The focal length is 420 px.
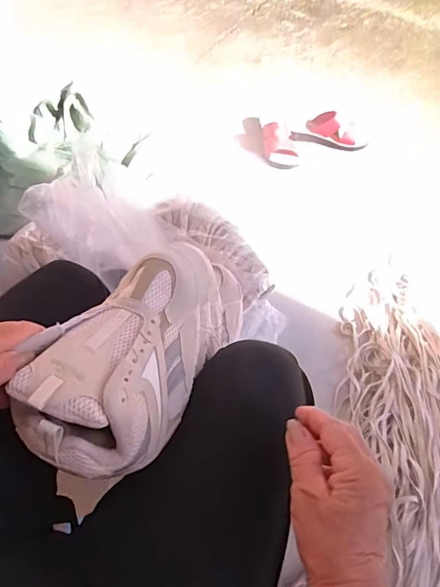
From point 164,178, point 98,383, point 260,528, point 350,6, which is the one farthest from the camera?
point 350,6

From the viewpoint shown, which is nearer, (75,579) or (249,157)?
(75,579)

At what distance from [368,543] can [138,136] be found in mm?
1107

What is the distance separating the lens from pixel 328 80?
1.35 m

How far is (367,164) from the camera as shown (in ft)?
3.66

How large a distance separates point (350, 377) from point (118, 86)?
1.59 meters

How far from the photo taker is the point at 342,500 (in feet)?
0.83

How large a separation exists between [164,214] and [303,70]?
35.17 inches

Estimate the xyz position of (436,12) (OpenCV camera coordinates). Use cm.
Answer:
(85.9, -111.7, 167.2)

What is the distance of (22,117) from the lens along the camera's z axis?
1.73 metres

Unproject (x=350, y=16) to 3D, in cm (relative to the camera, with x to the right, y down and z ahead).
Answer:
(50.4, -107.0, 162.0)

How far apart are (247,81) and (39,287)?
47.23 inches

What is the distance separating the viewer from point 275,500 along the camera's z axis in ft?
1.12

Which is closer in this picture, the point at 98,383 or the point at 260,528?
the point at 98,383

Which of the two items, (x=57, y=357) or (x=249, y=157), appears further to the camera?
(x=249, y=157)

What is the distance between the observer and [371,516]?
25.1cm

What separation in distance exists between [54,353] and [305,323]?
0.62 metres

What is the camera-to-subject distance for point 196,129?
1.17 m

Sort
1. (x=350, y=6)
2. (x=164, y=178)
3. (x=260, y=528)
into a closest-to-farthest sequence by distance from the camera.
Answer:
(x=260, y=528)
(x=164, y=178)
(x=350, y=6)

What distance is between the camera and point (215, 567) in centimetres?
32.3

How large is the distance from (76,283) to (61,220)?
311mm

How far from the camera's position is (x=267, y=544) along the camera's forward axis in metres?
0.33

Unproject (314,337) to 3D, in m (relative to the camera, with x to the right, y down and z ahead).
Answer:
(0.191, 0.089, 0.852)
